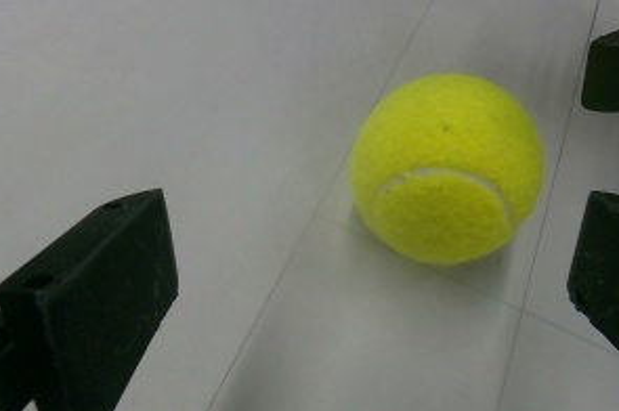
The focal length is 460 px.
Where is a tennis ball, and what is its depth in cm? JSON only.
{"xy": [447, 145], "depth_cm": 13.5}
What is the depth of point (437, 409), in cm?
16.0
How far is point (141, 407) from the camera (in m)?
0.144
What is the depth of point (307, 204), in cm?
18.9
